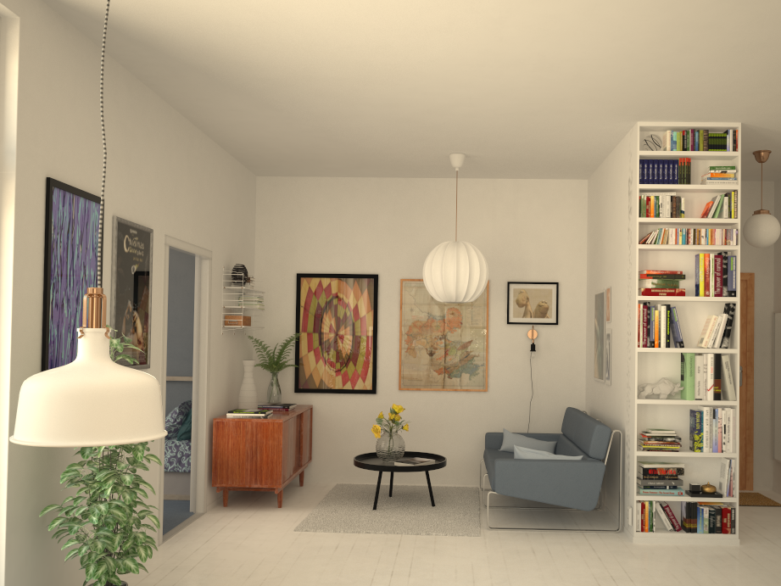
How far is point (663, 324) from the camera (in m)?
5.263
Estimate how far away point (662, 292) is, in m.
5.259
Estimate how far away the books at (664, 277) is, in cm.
531.1
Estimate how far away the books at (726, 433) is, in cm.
524.2
